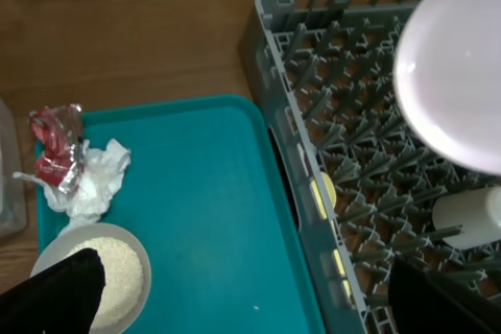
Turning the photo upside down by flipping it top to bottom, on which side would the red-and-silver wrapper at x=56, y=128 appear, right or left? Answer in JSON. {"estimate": "left"}
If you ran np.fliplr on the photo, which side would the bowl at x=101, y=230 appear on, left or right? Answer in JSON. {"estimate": "right"}
